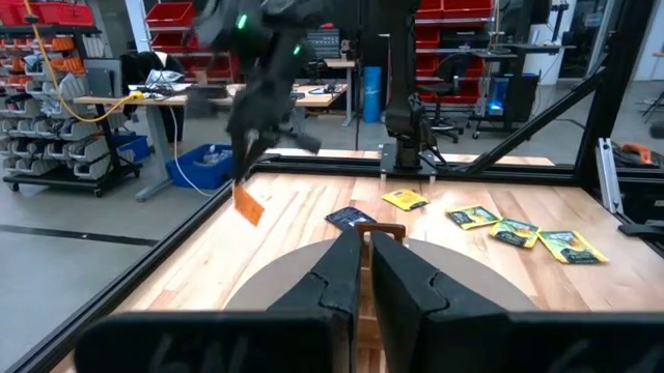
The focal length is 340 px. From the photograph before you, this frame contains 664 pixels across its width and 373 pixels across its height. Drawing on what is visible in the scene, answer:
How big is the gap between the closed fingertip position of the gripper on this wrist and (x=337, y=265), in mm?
33

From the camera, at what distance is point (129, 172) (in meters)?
2.922

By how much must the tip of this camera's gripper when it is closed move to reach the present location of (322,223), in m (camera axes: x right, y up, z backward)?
(-0.032, -0.041, -0.487)

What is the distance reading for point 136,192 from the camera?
2.743 meters

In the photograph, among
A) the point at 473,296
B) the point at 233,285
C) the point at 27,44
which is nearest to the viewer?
the point at 473,296

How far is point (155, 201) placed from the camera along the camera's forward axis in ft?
8.530

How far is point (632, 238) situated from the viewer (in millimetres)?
526

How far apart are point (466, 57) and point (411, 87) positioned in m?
3.386

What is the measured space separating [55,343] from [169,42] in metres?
5.153

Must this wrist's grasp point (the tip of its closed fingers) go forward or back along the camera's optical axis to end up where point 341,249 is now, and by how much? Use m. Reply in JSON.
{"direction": "back", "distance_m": 0.020}

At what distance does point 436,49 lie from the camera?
12.514ft

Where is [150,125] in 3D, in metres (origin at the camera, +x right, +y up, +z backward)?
(-1.459, 0.507, -2.652)

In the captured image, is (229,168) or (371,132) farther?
(371,132)

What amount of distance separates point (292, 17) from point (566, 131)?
4.329 m

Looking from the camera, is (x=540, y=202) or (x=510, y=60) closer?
(x=540, y=202)

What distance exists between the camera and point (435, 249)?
0.513 metres

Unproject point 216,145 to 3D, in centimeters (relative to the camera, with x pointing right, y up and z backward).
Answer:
(-110.8, 41.3, -314.0)

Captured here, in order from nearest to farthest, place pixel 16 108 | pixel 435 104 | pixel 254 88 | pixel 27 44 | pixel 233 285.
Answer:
1. pixel 254 88
2. pixel 233 285
3. pixel 27 44
4. pixel 16 108
5. pixel 435 104

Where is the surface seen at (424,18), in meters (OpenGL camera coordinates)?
(1.021, 1.945, -3.782)

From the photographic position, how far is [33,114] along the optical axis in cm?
245.9

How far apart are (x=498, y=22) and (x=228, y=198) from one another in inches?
155.41

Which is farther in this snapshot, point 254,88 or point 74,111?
point 74,111

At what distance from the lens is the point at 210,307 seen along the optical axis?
41.5cm

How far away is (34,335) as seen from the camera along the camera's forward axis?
144.9 centimetres

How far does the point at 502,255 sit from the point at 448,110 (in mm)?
3682

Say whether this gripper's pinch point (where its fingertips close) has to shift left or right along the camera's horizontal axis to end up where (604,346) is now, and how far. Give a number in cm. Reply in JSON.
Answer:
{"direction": "right", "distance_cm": 1.9}

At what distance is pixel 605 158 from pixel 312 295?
784mm
